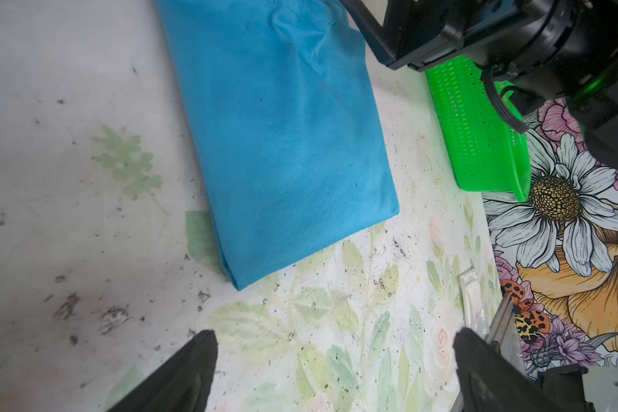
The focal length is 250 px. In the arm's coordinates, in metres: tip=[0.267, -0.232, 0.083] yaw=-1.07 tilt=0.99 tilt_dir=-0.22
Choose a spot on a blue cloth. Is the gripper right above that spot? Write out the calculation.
Blue cloth: at (269, 54)
Spot straight below the gripper: (246, 314)
Error right in the image ≈ -0.009 m (measured parallel to the ground, though from here the point appears right of the landing spot)
Error up in the image ≈ 0.153 m
Image right, in the arm's axes = (cos(yaw), sin(yaw)) = (cos(-1.07), sin(-1.07)) = (0.480, -0.877)
Image up, in the arm's axes = (-sin(yaw), cos(yaw)) = (0.877, 0.480)
Move = error right × image right + error up × image up = -0.009 × (0.480, -0.877) + 0.153 × (0.877, 0.480) = (0.130, 0.081) m
New position = tip + move = (0.267, -0.232) + (0.130, 0.081) = (0.397, -0.151) m
Length of the move = √(0.130² + 0.081²) = 0.153 m
Lined up (within 0.02 m)? 0.153 ≥ 0.02, so no
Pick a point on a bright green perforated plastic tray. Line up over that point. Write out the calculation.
Bright green perforated plastic tray: at (488, 150)
Spot straight below the gripper: (246, 314)
Error right in the image ≈ 0.360 m
Error up in the image ≈ 0.194 m
Image right, in the arm's axes = (cos(yaw), sin(yaw)) = (cos(-1.07), sin(-1.07)) = (0.480, -0.877)
Image up, in the arm's axes = (-sin(yaw), cos(yaw)) = (0.877, 0.480)
Move = error right × image right + error up × image up = 0.360 × (0.480, -0.877) + 0.194 × (0.877, 0.480) = (0.343, -0.223) m
New position = tip + move = (0.267, -0.232) + (0.343, -0.223) = (0.610, -0.455) m
Length of the move = √(0.343² + (-0.223)²) = 0.409 m
Lined up before the move (within 0.02 m)? 0.409 ≥ 0.02, so no
